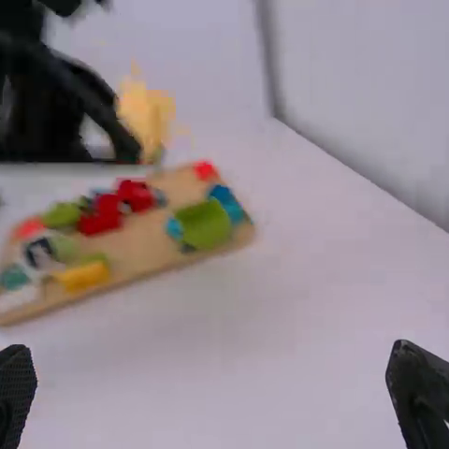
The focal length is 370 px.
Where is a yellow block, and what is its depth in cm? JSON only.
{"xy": [76, 280], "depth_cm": 47.3}
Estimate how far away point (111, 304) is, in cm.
45.6
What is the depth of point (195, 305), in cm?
42.4
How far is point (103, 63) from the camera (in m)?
0.69
